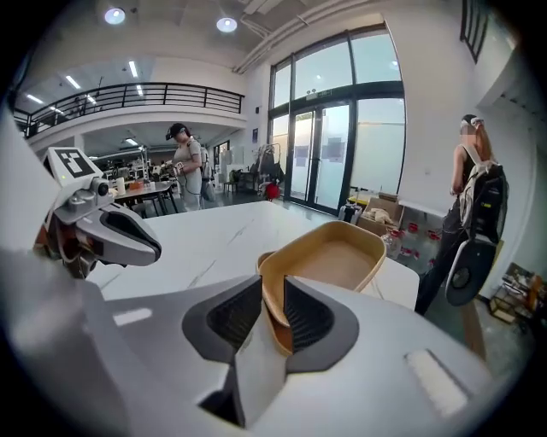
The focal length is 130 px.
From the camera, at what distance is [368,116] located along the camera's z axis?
1765 millimetres

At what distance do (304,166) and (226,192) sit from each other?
3.000 meters

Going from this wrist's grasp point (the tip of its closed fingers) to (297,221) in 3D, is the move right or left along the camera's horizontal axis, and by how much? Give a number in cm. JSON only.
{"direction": "right", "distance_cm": 9.7}

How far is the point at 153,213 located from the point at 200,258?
141.02 inches

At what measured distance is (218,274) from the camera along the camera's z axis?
221 millimetres

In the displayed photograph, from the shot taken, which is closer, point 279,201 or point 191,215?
point 191,215

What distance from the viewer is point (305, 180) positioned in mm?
3255

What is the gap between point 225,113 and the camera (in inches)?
143.63

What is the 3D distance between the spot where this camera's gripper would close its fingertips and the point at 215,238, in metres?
0.281

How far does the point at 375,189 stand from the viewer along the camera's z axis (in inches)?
78.91

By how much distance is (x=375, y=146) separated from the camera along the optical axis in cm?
183.7

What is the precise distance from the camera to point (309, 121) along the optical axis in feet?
8.859

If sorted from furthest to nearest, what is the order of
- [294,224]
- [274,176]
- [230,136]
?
[230,136] → [274,176] → [294,224]

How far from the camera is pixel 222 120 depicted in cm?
376.5

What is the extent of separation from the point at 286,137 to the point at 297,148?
500 millimetres

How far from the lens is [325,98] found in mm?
2207

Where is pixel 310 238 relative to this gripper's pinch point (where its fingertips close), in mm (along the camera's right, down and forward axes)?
(72, -11, 113)

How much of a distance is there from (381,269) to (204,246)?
421 mm

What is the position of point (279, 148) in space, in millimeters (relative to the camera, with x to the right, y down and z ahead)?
(181, -1830, 3344)

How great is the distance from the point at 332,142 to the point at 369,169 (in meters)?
1.000

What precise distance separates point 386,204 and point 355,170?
3.588ft

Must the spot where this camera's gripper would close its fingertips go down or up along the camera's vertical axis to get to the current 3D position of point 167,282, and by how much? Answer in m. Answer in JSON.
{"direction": "down", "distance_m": 0.072}

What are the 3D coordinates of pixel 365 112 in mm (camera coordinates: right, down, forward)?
(1770, -1968, 1787)

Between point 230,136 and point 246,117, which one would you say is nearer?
point 246,117

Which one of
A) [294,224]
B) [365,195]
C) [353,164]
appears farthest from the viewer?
[353,164]

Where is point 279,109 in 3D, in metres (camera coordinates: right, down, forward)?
(0.169, -3.101, 3.222)

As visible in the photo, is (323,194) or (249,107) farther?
(249,107)
